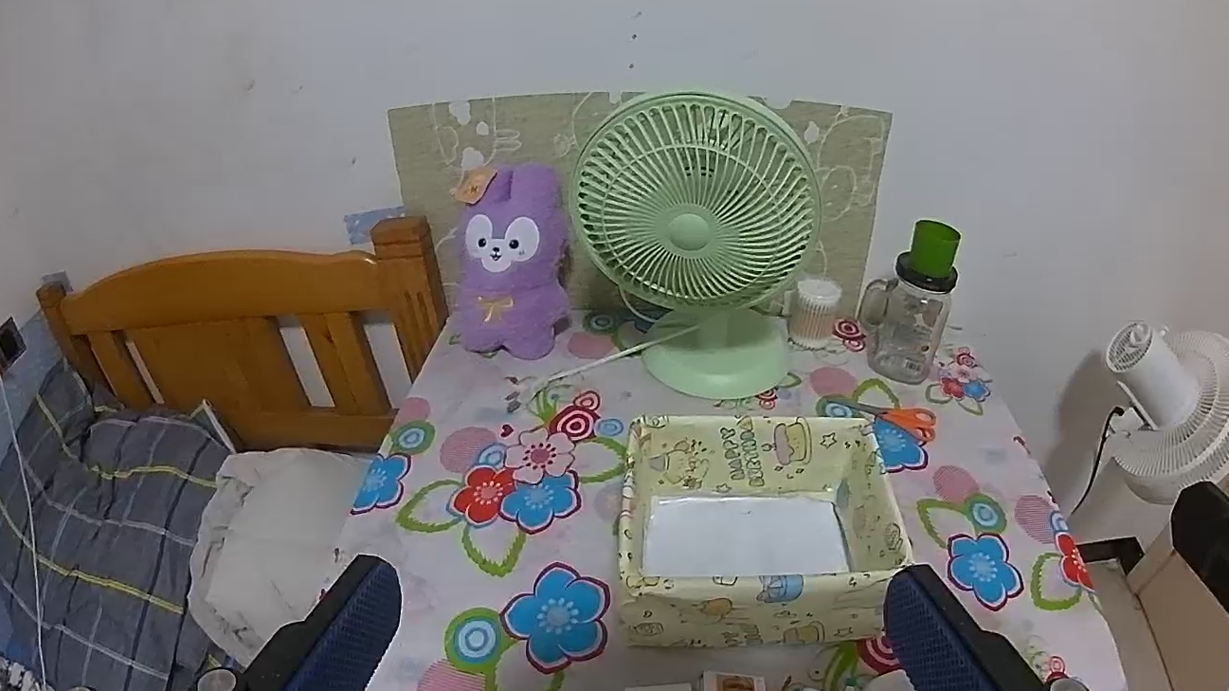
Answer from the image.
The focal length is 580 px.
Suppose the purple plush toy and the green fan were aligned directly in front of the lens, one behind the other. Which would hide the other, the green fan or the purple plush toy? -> the green fan
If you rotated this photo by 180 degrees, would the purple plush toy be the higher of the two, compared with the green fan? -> yes
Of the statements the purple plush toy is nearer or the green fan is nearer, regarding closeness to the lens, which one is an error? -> the purple plush toy is nearer
